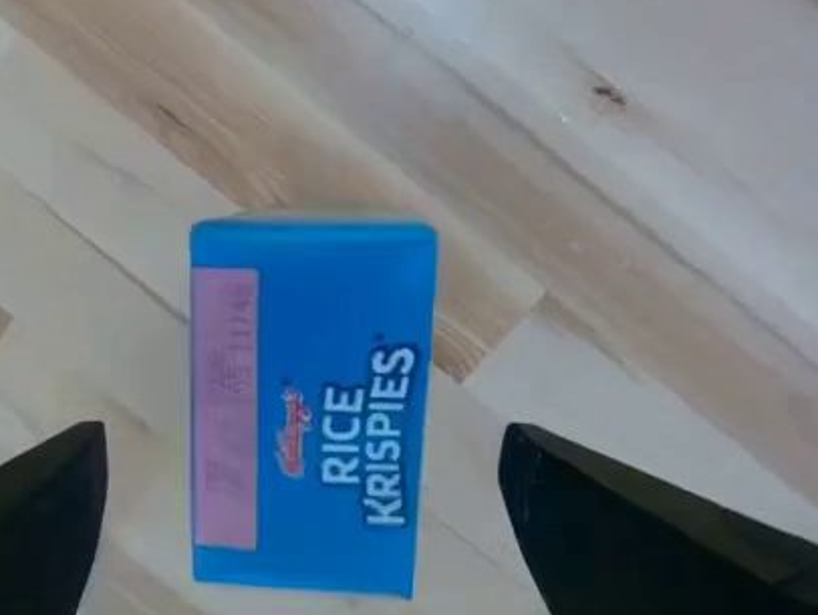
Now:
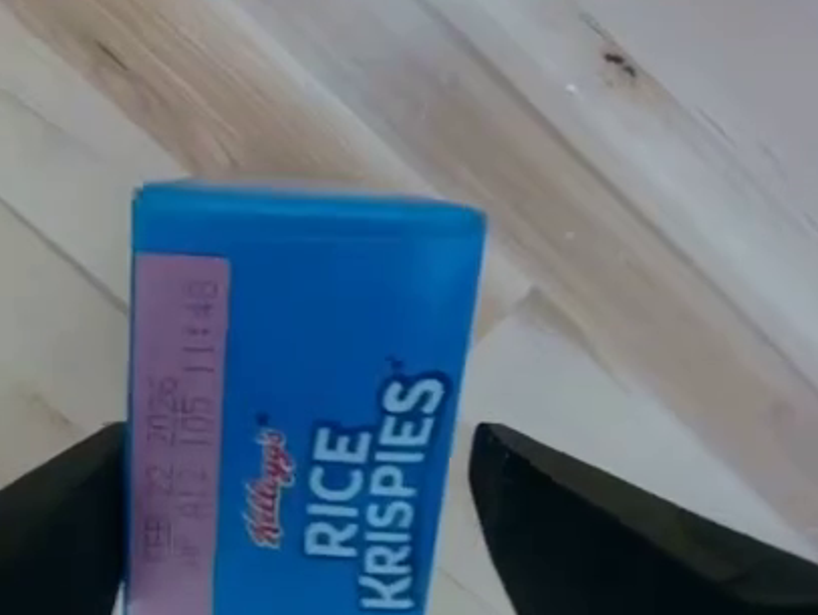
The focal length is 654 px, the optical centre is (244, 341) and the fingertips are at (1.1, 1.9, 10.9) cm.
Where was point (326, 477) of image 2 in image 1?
[334, 423]
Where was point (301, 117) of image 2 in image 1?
[331, 157]
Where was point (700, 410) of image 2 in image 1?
[714, 399]
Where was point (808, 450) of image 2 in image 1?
out of view
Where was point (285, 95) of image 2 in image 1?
[317, 140]
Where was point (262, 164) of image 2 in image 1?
[301, 197]
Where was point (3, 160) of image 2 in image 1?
[88, 207]
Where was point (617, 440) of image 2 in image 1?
[635, 428]
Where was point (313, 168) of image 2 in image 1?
[343, 198]
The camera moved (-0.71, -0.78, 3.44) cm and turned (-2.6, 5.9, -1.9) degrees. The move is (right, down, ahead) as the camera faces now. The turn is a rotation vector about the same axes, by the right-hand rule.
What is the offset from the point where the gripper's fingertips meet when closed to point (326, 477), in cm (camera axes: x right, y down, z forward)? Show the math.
Match in image 1: (334, 423)
Lens distortion: small
Corrected for the turn = (334, 423) rotated by (2.6, -5.9, 1.9) degrees = (264, 394)
Parallax in y = 394 - 477 = -83 px
Pixels from centre = 394 - 341 = 53 px
Depth = (focal length · move down - pixels from centre · move ahead) / parallax = (654 · (-0.78) - 53 · 3.44) / (-83) = (-510.12 - 182.32) / (-83) = -692.44 / (-83) = 8.3 cm
Right of the camera = (x - centre x) · depth / focal length = (326 - 244) · 8.3 / 654 = 1.0 cm
Down from the camera = (y - centre y) · depth / focal length = (477 - 341) · 8.3 / 654 = 1.7 cm
From the fingertips = (right, down, depth) - fingertips = (1.0, 1.7, 8.3) - (1.1, 1.9, 10.9) = (-0.1, -0.2, -2.6) cm
Would closing now pinch that exact spot? maybe
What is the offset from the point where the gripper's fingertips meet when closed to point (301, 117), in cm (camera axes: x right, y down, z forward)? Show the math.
Match in image 1: (331, 157)
Lens distortion: small
Corrected for the turn = (331, 157) rotated by (2.6, -5.9, 1.9) degrees = (270, 128)
Parallax in x = 270 - 301 = -31 px
Pixels from centre = 270 - 244 = 26 px
Depth = (focal length · move right - pixels from centre · move ahead) / parallax = (654 · (-0.71) - 26 · 3.44) / (-31) = (-464.34 - 89.44) / (-31) = -553.78 / (-31) = 17.9 cm
Right of the camera = (x - centre x) · depth / focal length = (301 - 244) · 17.9 / 654 = 1.6 cm
Down from the camera = (y - centre y) · depth / focal length = (117 - 341) · 17.9 / 654 = -6.1 cm
From the fingertips = (right, down, depth) - fingertips = (1.6, -6.1, 17.9) - (1.1, 1.9, 10.9) = (0.5, -8.0, 7.0) cm
Would closing now pinch that exact spot? no
